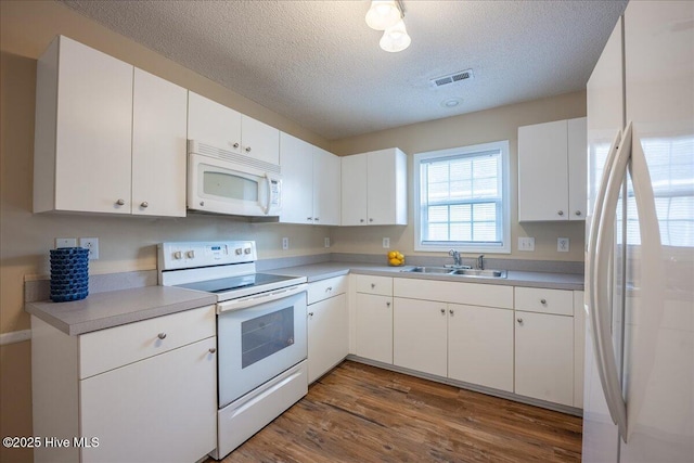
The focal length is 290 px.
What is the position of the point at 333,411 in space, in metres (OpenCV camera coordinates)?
(-0.09, 1.25, 2.04)

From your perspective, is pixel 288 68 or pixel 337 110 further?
pixel 337 110

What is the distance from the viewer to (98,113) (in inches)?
55.7

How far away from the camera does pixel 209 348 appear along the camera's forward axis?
61.4 inches

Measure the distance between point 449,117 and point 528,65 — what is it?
934 mm

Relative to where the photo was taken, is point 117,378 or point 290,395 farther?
point 290,395

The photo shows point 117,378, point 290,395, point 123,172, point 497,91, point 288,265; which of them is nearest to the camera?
point 117,378

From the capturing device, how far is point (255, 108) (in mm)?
2660

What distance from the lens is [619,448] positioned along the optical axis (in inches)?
30.8

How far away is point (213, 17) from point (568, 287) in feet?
8.93

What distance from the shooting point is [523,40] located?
1.81m

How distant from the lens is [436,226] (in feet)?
10.1

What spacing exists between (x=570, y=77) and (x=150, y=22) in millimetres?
2862

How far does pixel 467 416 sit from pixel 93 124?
2.73m

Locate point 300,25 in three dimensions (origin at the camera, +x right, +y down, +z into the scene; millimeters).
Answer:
(-264, -1182, 1684)

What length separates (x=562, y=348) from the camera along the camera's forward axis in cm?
196

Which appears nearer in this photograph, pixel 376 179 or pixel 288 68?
pixel 288 68

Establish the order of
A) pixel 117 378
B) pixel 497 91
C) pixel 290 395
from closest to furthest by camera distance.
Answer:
pixel 117 378 → pixel 290 395 → pixel 497 91

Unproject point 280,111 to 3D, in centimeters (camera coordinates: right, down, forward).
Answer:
(-65, -117, 285)

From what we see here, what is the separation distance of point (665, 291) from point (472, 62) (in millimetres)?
1953

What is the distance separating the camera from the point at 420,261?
307 cm

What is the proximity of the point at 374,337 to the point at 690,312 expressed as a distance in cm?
235

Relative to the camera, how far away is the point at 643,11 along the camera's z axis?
686 mm
